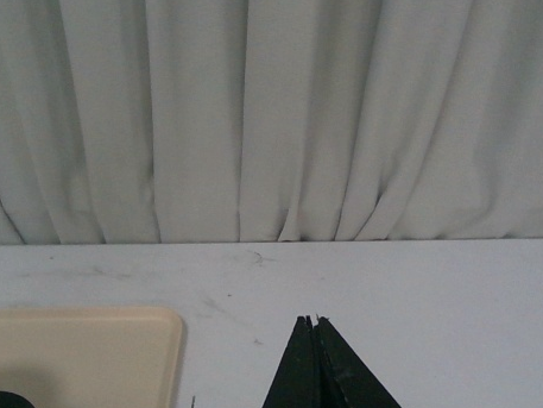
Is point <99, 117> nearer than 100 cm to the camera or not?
Yes
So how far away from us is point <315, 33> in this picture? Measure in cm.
About 46.4 cm
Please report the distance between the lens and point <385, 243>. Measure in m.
About 0.643 m
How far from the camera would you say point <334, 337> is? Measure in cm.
About 9.0 cm
